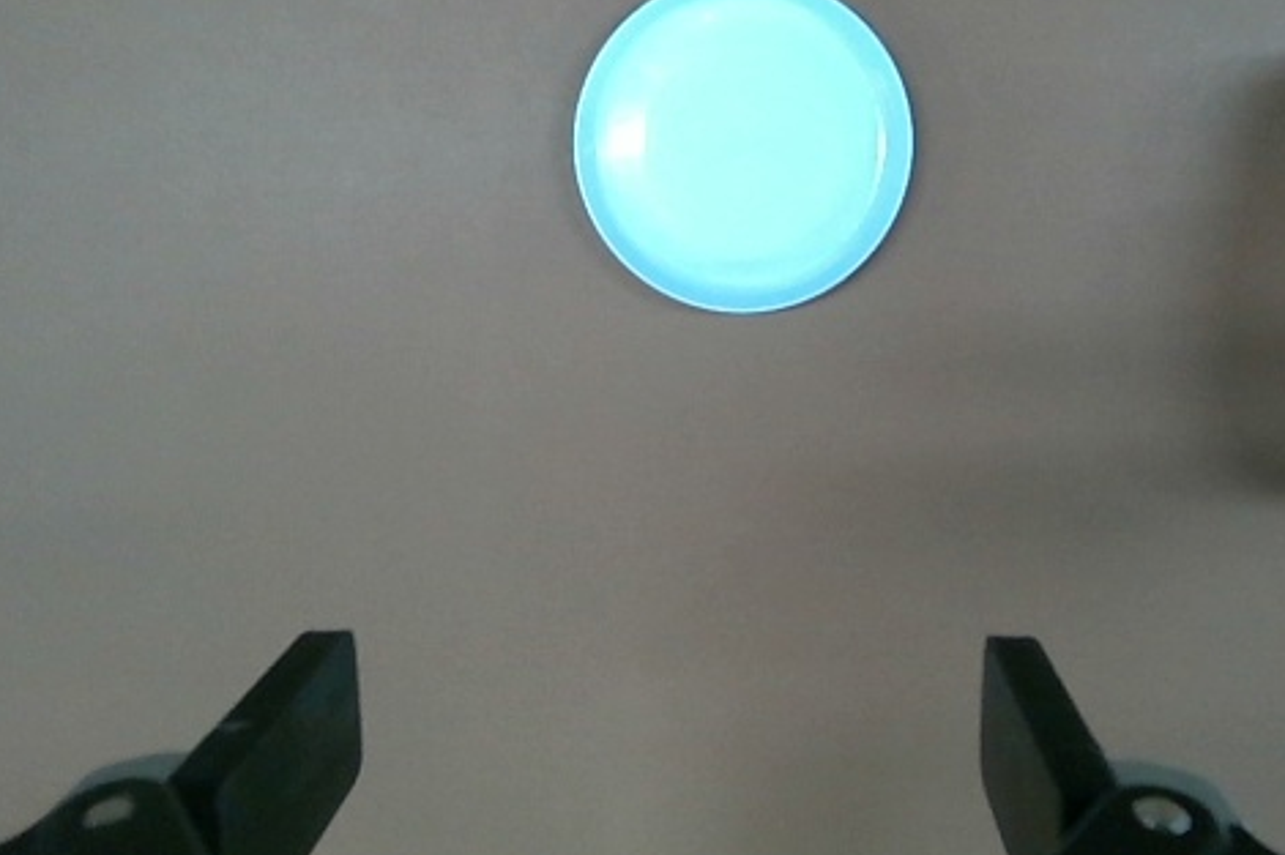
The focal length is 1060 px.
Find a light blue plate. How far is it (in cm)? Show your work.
Location: (742, 118)
Opposite edges: (575, 143), (911, 143)
Size in pixels = 911 - 575 = 336 px
Physical size ≈ 18.6 cm
Distance = focal length · physical size / size in pixels = 1060 · 18.6 / 336 = 58.7 cm
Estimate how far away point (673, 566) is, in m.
0.618
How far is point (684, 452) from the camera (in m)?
0.613
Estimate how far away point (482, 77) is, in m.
0.598
